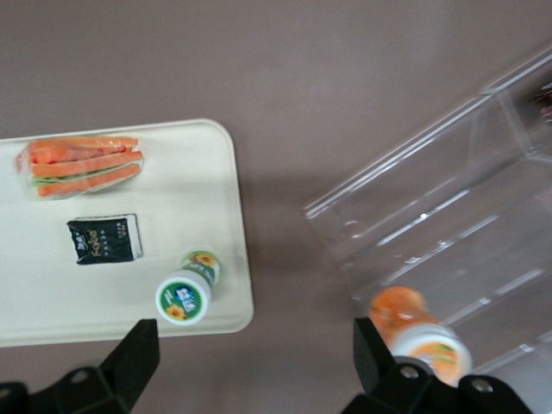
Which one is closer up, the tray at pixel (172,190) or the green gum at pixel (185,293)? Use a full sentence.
Of the tray at pixel (172,190) and the green gum at pixel (185,293), the one in front from the camera's view is the green gum.
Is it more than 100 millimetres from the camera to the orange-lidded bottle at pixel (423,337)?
Yes
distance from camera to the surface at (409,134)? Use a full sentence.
The range from the camera to the surface at (409,134) is 376 millimetres.
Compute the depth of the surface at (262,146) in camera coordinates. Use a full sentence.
Along the camera's viewing axis, the surface at (262,146) is 387 millimetres out.
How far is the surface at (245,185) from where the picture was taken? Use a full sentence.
The z-distance from the camera to the surface at (245,185) is 398 millimetres.
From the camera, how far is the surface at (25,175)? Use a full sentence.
The scene depth at the surface at (25,175) is 314 millimetres.
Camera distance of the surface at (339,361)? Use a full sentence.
The camera's distance to the surface at (339,361) comes out to 444 millimetres.
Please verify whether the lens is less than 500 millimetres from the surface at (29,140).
Yes
